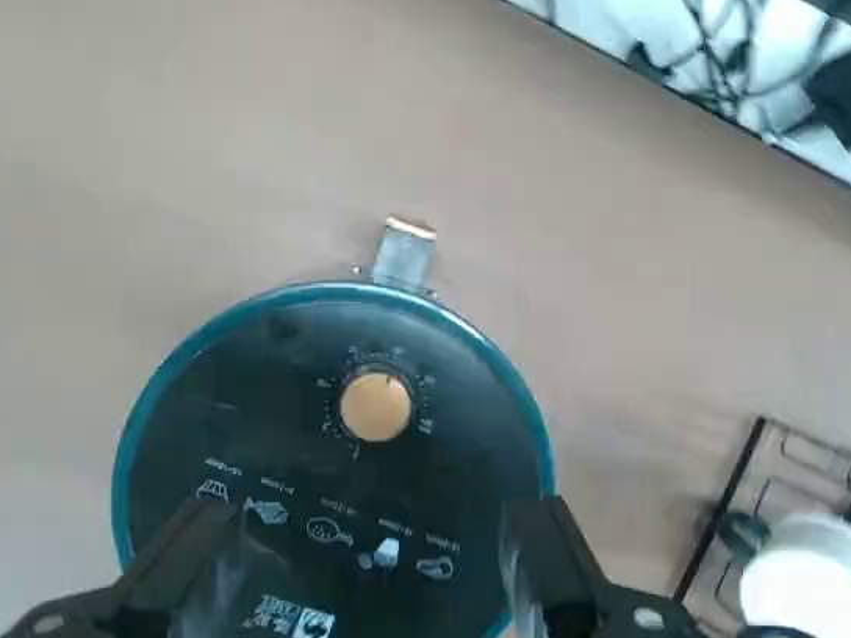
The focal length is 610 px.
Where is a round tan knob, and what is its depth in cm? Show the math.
Position in the image: (374, 405)
Edges: (351, 381), (400, 430)
Size in the image = √((400 - 351)² + (430 - 381)²) = 69 px
Actual size ≈ 3.0 cm
Distance = focal length · actual size / size in the image = 610 · 3.0 / 69 = 26.5 cm
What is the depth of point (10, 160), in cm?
51.0
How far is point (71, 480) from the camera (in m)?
0.531
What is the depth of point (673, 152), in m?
0.562
